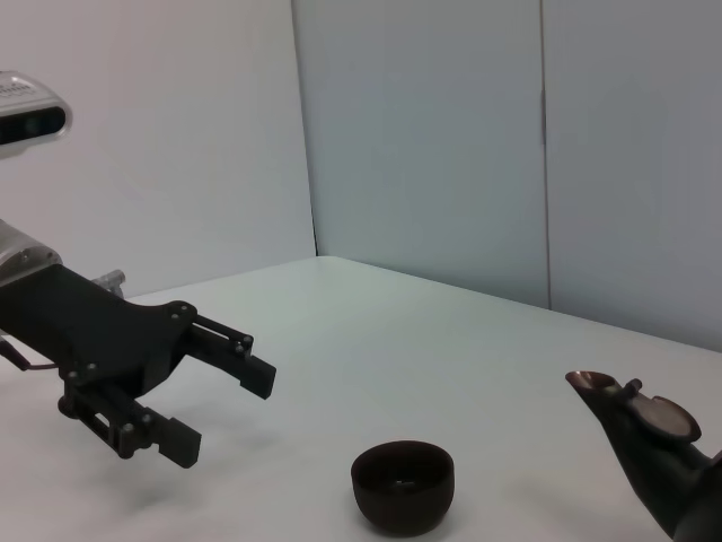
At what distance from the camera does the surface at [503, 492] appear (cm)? Around 36.4 cm.
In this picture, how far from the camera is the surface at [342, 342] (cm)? Around 61.0 cm.
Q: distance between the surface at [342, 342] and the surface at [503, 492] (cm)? Around 27.0 cm.
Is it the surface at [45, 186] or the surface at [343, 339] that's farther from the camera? The surface at [45, 186].
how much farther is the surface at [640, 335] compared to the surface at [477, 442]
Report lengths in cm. Around 15.5 cm.
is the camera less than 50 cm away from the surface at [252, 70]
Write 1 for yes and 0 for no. 0
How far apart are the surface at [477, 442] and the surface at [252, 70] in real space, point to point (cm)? Around 61.7 cm.
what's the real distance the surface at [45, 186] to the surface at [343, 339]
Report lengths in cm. Around 39.4 cm.
